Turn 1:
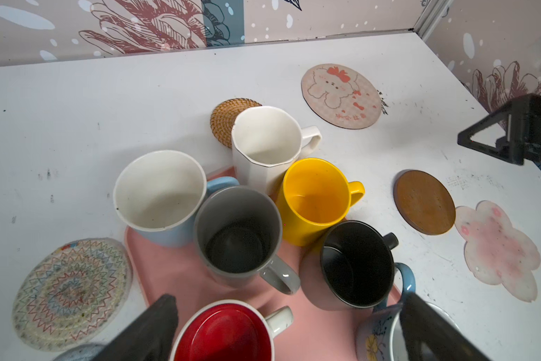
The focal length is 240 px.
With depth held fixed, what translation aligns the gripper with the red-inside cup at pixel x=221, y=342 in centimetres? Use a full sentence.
To center the red-inside cup at pixel x=221, y=342 on the tool axis, the gripper moves 7.1 centimetres left and 18.9 centimetres down.
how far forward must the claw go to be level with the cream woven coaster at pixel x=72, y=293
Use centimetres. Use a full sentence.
In the gripper's forward direction, the gap from the tips to the cream woven coaster at pixel x=72, y=293 measures 11.7 centimetres.
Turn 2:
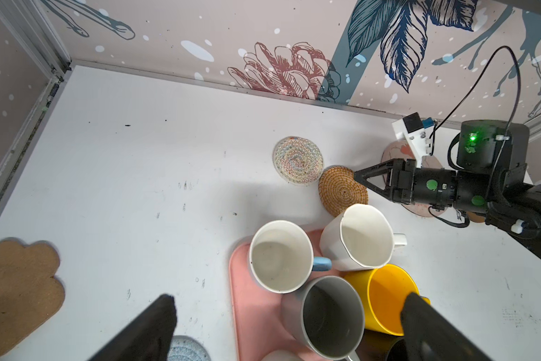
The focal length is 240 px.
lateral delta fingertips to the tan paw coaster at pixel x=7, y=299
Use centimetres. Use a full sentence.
The left/right gap between the gripper fingers and the tan paw coaster at pixel x=7, y=299 measures 34.6 centimetres left.
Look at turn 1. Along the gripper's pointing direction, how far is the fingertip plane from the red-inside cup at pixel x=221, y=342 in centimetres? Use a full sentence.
Along where the gripper points, the separation between its tips and the red-inside cup at pixel x=221, y=342 is 9.2 centimetres.
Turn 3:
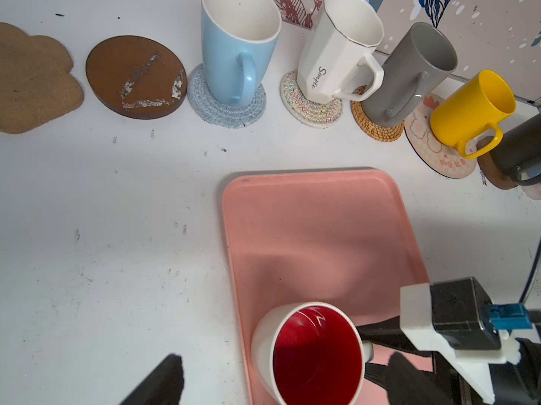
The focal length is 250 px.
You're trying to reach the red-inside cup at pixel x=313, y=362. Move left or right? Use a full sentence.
For alignment with the red-inside cup at pixel x=313, y=362, the direction of travel is right.
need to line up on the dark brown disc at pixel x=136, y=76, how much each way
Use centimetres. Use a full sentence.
Getting the TCP in line with the dark brown disc at pixel x=136, y=76 takes 17.3 centimetres left and 9.5 centimetres up.
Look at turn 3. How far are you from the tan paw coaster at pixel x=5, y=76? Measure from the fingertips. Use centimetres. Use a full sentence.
The gap between the jaw tips and the tan paw coaster at pixel x=5, y=76 is about 38.6 centimetres.
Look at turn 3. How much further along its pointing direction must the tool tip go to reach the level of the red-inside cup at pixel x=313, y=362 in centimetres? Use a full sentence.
Moving straight along its axis, the tool tip reaches the level of the red-inside cup at pixel x=313, y=362 after 11.9 centimetres.
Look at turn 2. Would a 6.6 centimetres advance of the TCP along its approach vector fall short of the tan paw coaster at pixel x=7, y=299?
yes
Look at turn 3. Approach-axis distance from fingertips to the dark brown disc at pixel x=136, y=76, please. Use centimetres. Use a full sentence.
The axial distance from the jaws to the dark brown disc at pixel x=136, y=76 is 28.8 centimetres.
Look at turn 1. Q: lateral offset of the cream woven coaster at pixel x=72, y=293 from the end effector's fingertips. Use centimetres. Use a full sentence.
The arm's lateral step to align the jaws with the cream woven coaster at pixel x=72, y=293 is 23.5 centimetres left.
